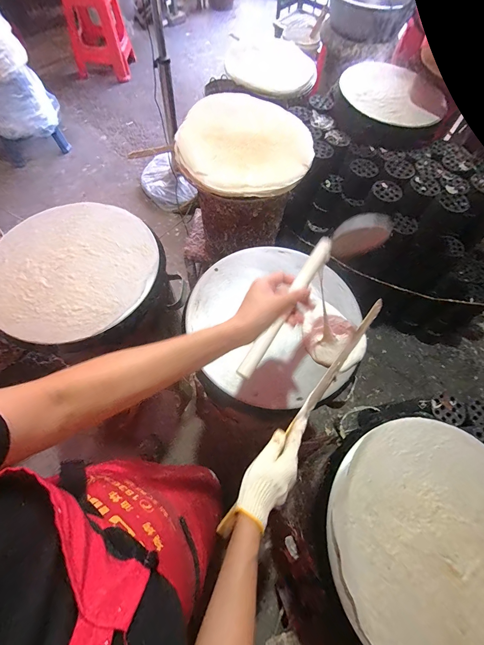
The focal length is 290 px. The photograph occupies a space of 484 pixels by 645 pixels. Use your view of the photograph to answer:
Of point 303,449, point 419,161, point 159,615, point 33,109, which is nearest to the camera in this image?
point 159,615

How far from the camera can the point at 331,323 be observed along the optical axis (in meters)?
0.603

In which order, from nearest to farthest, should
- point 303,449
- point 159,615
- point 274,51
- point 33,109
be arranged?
1. point 159,615
2. point 303,449
3. point 274,51
4. point 33,109

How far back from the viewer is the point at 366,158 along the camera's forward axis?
3.437 ft

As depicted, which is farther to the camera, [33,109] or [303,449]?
[33,109]

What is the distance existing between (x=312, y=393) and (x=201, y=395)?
877mm

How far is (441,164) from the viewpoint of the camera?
103.9 cm

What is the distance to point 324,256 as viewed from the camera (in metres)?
0.430

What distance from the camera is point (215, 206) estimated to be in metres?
0.843

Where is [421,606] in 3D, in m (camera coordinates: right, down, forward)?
(0.266, 0.420, 0.426)

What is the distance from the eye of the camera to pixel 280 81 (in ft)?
4.337

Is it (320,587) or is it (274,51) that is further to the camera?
(274,51)

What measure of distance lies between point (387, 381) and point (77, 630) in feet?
4.872

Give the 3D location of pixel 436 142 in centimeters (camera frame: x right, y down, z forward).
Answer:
(73.2, -67.9, 108.3)

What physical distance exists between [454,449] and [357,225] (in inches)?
17.34

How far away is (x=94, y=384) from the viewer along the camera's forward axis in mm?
315

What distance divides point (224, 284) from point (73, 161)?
6.476 feet

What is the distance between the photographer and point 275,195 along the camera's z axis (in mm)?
776

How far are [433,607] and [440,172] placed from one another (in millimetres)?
1195

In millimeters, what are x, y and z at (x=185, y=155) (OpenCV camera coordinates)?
(-153, -453, 778)

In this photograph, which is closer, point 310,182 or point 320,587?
point 320,587

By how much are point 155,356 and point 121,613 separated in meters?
0.222

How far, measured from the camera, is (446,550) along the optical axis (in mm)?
455
